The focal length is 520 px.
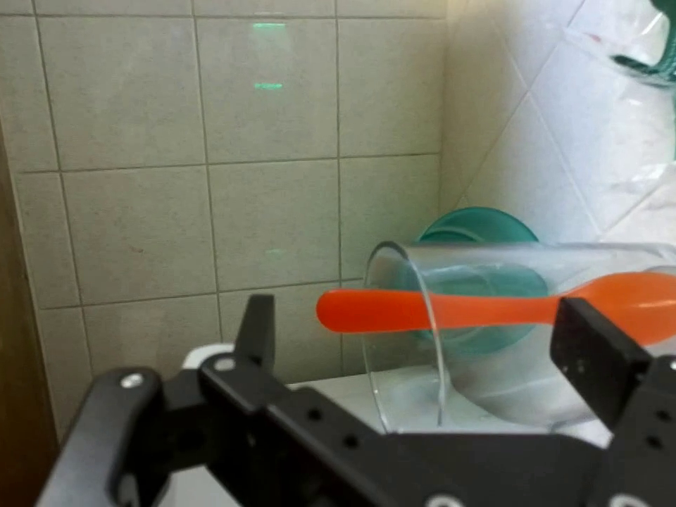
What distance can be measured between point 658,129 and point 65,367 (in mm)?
440

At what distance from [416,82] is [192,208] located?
21.4 cm

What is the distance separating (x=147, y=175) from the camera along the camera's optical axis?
1.310ft

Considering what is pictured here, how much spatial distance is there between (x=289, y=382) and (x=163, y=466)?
37.7 cm

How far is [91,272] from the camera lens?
407 mm

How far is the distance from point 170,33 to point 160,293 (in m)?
0.204

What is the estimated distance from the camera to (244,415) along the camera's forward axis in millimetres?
97

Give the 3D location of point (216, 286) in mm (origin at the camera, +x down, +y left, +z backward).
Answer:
(29, 104, -437)

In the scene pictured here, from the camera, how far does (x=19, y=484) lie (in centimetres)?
34.7

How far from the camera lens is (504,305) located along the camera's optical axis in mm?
208

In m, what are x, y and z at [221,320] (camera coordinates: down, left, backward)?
(0.059, 0.102, -0.446)

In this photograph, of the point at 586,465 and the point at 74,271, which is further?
the point at 74,271

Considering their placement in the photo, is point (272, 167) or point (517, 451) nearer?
point (517, 451)

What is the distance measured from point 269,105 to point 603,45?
23.6cm

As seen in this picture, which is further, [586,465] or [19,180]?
[19,180]

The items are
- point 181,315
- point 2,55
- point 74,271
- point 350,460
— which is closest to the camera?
point 350,460

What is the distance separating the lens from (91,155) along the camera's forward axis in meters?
0.385

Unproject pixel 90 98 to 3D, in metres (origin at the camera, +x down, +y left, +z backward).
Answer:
(-0.115, 0.183, -0.375)

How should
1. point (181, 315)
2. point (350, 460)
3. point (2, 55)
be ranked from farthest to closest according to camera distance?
point (181, 315) → point (2, 55) → point (350, 460)

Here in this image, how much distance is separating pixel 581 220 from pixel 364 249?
0.203m

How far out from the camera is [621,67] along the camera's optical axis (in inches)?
7.88

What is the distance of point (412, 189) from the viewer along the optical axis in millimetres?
461

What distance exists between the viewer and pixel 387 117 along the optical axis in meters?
0.439
